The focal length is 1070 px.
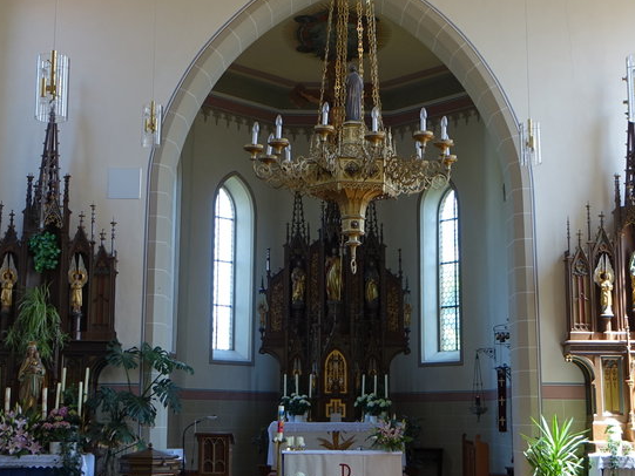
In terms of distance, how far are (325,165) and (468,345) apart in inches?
403

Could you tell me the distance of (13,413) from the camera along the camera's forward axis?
1217 centimetres

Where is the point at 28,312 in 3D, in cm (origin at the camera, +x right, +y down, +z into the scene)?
(-342, 88, 1276)

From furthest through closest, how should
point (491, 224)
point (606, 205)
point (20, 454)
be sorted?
point (491, 224), point (606, 205), point (20, 454)

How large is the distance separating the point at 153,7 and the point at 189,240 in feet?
20.3

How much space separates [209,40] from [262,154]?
4493mm

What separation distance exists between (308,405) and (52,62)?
7.98 metres

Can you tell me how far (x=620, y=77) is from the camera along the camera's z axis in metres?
14.2

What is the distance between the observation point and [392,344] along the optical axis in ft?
61.0

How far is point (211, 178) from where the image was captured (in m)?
20.3

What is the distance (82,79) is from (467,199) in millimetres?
8352

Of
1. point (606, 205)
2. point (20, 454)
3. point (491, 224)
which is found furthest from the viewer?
point (491, 224)

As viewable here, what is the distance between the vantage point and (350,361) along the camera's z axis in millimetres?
18379

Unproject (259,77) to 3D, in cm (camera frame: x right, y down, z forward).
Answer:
(-112, -313, 2091)

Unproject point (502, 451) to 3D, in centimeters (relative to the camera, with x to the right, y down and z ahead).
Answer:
(307, 354, 1786)

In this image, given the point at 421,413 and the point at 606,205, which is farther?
the point at 421,413

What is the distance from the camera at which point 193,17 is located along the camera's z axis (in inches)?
570

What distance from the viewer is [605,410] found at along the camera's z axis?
13.2 m

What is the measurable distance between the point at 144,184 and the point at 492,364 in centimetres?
769

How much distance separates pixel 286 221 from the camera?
21388 millimetres

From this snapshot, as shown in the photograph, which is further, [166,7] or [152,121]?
[166,7]

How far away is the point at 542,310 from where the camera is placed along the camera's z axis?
536 inches

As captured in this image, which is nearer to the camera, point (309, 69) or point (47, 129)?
point (47, 129)
